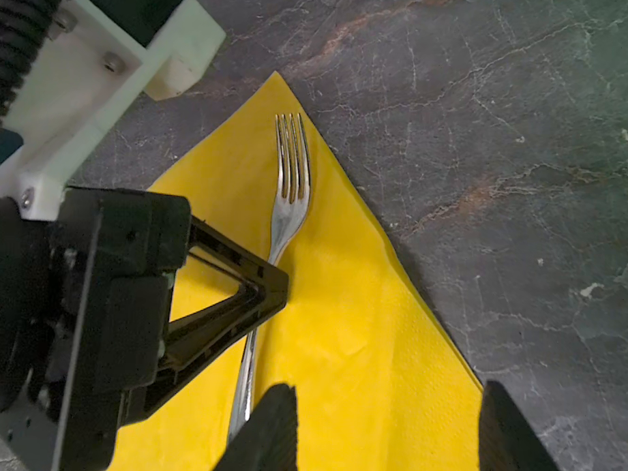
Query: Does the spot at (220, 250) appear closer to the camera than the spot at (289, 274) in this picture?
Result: yes
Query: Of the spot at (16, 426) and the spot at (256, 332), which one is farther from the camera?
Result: spot at (256, 332)
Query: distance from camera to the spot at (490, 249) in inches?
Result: 7.3
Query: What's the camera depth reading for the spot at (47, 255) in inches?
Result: 5.7
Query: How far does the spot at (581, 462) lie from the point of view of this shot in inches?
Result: 6.4
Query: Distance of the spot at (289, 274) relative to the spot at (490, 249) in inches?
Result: 3.8
